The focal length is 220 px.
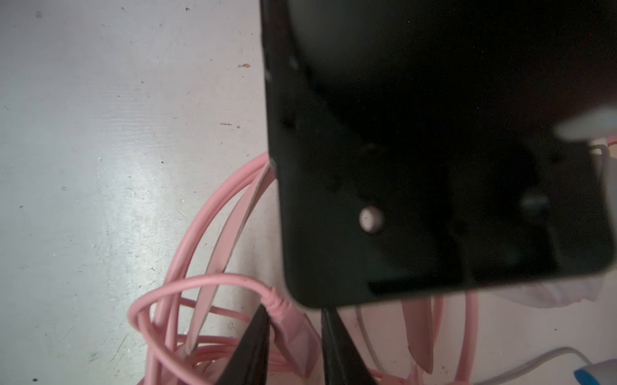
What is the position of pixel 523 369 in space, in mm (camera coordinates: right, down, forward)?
(245, 179, 233)

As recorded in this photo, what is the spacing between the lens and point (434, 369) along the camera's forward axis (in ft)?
0.702

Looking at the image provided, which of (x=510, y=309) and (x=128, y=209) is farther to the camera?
(x=510, y=309)

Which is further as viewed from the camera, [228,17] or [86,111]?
[228,17]

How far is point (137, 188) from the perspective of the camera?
0.589 feet

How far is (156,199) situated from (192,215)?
0.102 ft

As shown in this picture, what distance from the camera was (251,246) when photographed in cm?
19.2

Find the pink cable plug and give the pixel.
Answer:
[297,333]

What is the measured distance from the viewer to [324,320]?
87 millimetres

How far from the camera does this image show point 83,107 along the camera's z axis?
0.583ft

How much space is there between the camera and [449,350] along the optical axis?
0.219 metres

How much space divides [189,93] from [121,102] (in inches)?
2.15

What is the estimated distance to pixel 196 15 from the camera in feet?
0.659

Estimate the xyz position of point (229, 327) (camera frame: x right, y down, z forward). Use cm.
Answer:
(-5.6, 10.8, 18.3)

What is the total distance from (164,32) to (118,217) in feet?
0.516

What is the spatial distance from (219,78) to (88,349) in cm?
23.1

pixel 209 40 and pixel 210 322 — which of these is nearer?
pixel 210 322

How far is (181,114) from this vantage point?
0.191m
